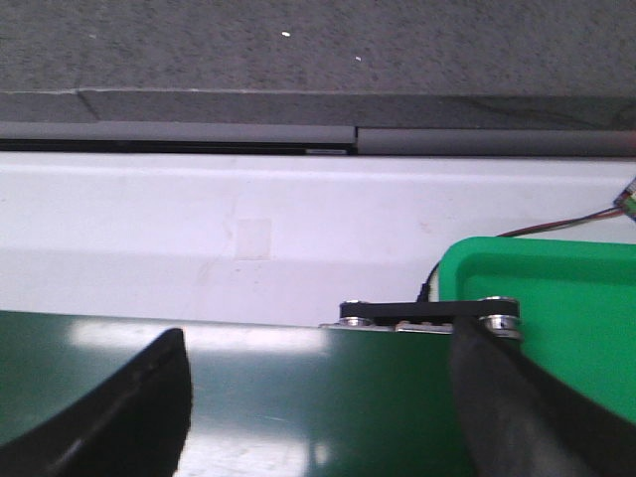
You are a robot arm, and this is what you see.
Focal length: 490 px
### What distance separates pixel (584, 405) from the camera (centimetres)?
About 7.6 centimetres from the camera.

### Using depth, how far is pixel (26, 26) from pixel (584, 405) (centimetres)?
Just about 49.4 centimetres.

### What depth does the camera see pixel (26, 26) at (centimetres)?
It's roughly 42.3 centimetres from the lens.

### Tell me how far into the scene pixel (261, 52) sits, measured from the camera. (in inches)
Roughly 15.6 inches from the viewpoint.

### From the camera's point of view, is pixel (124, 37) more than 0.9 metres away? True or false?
False

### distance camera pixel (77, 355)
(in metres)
Close to 0.322 metres.

